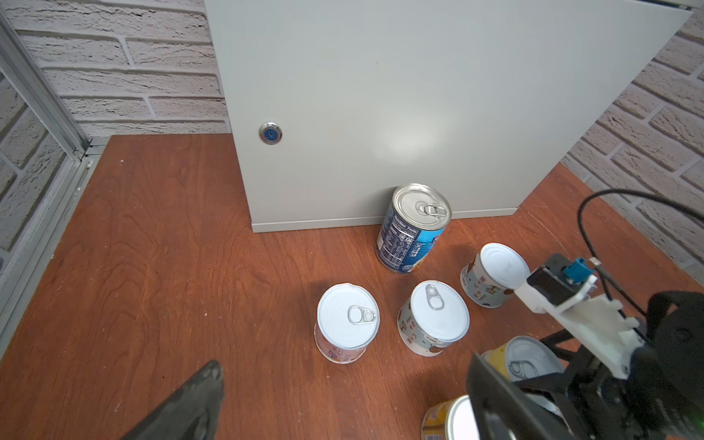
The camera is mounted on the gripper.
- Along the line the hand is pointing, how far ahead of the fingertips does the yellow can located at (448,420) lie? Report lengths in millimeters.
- 72mm
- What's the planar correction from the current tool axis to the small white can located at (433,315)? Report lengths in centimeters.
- 11.3cm to the right, 14.1cm down
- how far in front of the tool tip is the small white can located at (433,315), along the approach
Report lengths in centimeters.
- 16.9cm
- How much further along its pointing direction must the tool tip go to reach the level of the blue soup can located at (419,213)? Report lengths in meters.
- 0.258m
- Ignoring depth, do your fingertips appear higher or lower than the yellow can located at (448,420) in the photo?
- higher
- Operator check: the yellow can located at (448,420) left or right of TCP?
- right
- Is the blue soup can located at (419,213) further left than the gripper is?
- no
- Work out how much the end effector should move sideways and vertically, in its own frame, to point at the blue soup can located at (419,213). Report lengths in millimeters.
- 107mm to the right, 49mm down
